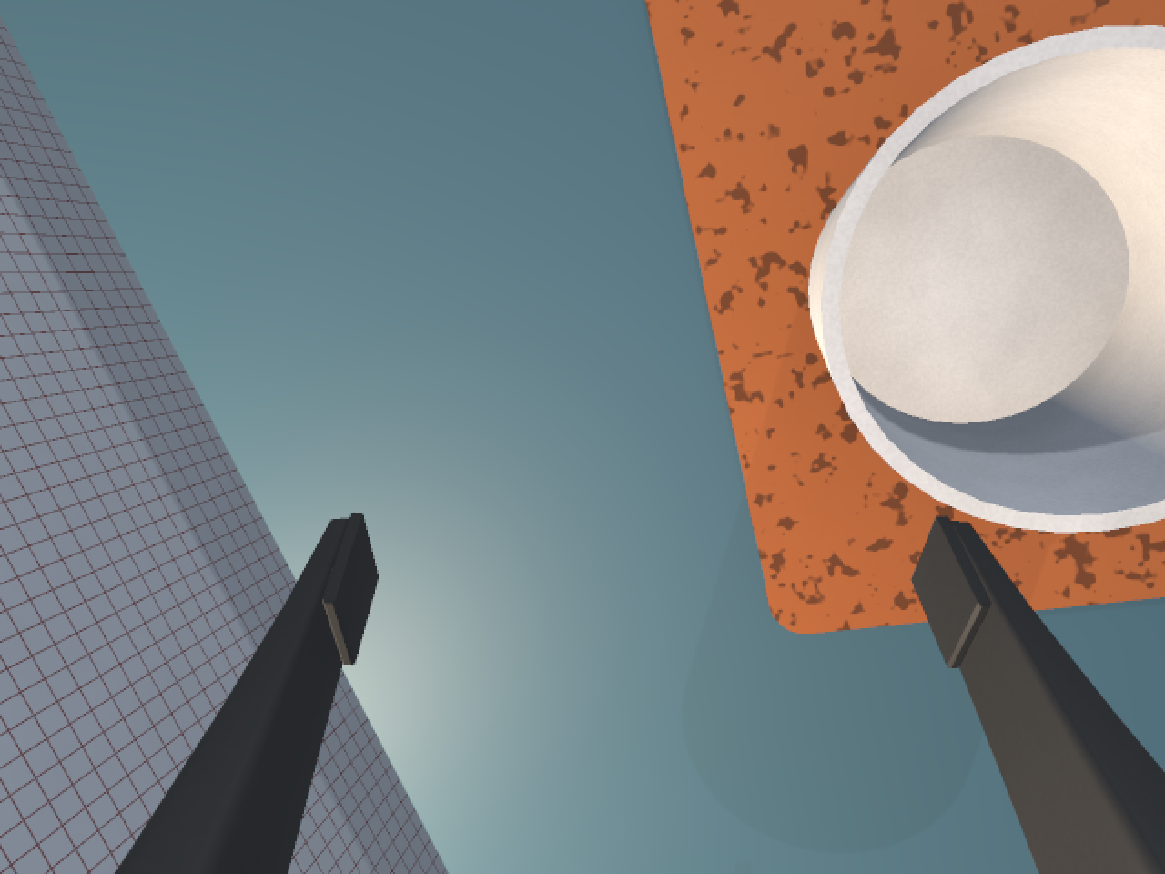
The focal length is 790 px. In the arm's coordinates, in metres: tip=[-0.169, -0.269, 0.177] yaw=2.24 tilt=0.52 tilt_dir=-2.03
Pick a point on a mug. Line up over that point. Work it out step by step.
Mug: pixel (1013, 288)
Where the gripper would land: (705, 428)
Gap right in the image ≈ 0.077 m
Gap up in the image ≈ 0.041 m
Image right, in the arm's axes = (cos(yaw), sin(yaw)) = (cos(2.24), sin(2.24)) = (-0.620, 0.784)
Image up, in the arm's axes = (-sin(yaw), cos(yaw)) = (-0.784, -0.620)
Move = gap right × image right + gap up × image up = 0.077 × (-0.620, 0.784) + 0.041 × (-0.784, -0.620) = (-0.080, 0.035) m
Goal = tip + move = (-0.169, -0.269) + (-0.080, 0.035) = (-0.249, -0.234) m
Distance to move = √((-0.080)² + 0.035²) = 0.087 m
Lined up already (within 0.02 m)? 0.087 ≥ 0.02, so no
